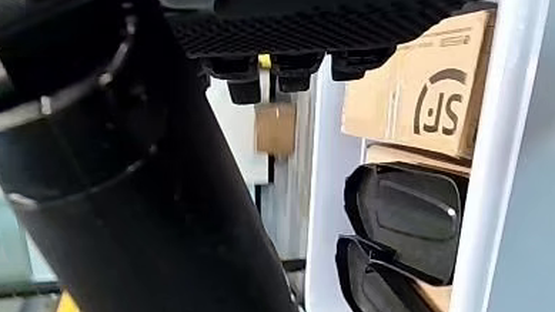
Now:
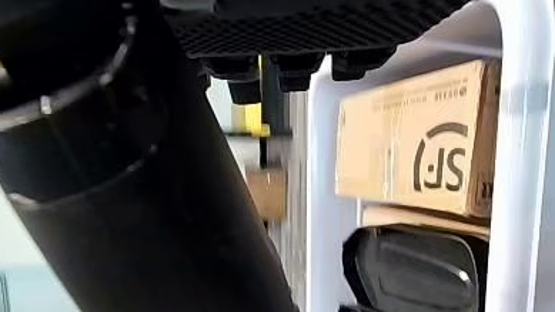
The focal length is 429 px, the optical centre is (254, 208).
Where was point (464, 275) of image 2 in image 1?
[451, 211]
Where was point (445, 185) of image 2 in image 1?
[442, 129]
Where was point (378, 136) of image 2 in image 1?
[385, 79]
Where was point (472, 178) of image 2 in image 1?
[466, 123]
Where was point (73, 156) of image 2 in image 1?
on the gripper
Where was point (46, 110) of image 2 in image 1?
on the gripper
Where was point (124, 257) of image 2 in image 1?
on the gripper
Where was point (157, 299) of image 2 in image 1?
on the gripper
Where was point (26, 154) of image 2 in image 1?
on the gripper
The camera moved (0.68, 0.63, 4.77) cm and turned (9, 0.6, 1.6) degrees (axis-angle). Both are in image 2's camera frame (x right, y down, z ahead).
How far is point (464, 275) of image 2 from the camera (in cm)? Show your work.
In image 1: (451, 211)
Lens distortion: small
Corrected for the turn = (451, 211) rotated by (-9, -0.6, -1.6) degrees = (449, 273)
Disparity in x = 449 - 464 = -15 px
Pixels from centre = 449 - 254 = 195 px
Depth = (focal length · move right - pixels from centre · move ahead) / disparity = (429 · 0.68 - 195 · 4.77) / (-15) = (291.72 - 930.15) / (-15) = -638.43 / (-15) = 42.6 cm
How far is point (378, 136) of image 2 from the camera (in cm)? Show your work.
In image 1: (385, 79)
Lens distortion: small
Corrected for the turn = (385, 79) rotated by (-9, -0.6, -1.6) degrees = (373, 147)
Disparity in y = 147 - 136 = 11 px
Pixels from centre = 147 - 208 = -61 px
Depth = (focal length · move down - pixels from centre · move ahead) / disparity = (429 · 0.63 - (-61) · 4.77) / 11 = (270.27 - (-290.97)) / 11 = 561.24 / 11 = 51.0 cm
